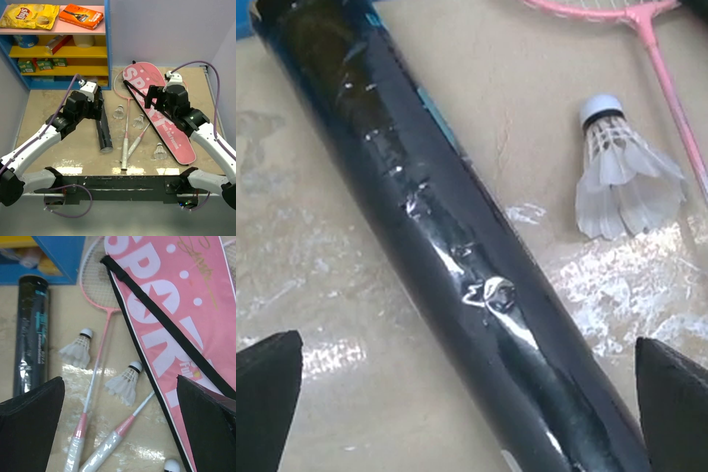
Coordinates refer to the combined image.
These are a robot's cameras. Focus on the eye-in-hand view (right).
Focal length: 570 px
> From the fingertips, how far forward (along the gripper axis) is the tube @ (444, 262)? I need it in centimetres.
Counting only the direction the gripper points, the tube @ (444, 262) is ahead of the jaw tips by 10.4 cm.
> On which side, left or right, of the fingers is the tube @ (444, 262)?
Compared with the jaws, the tube @ (444, 262) is off to the left.
